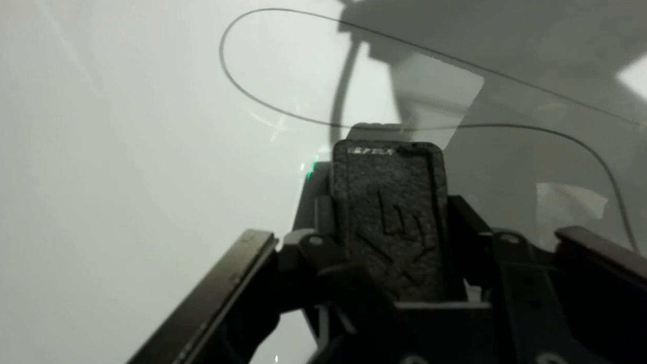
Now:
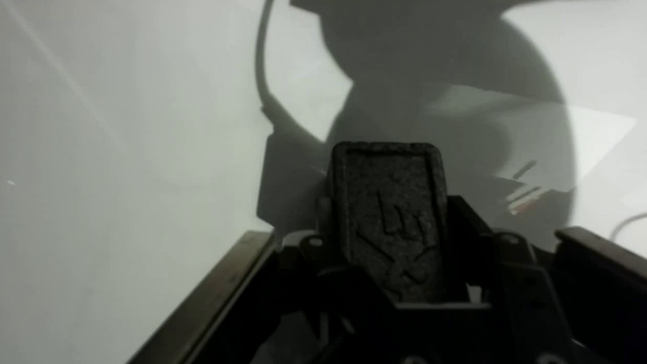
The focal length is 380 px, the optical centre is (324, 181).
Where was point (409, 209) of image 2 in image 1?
moved
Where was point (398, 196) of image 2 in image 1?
moved
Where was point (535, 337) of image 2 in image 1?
on the gripper
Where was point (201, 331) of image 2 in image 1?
on the gripper
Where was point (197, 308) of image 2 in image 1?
on the gripper
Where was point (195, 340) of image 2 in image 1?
on the gripper
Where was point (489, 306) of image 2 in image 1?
on the gripper
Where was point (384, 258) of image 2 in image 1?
moved
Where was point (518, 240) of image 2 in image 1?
on the gripper
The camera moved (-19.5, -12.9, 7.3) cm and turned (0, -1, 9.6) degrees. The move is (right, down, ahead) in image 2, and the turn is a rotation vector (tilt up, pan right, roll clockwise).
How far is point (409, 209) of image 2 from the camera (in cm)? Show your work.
Match in image 1: it moved, so can't triangulate
Depth ≈ 15.2 cm
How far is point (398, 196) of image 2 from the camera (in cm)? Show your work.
Match in image 1: it moved, so can't triangulate
Depth ≈ 15.5 cm
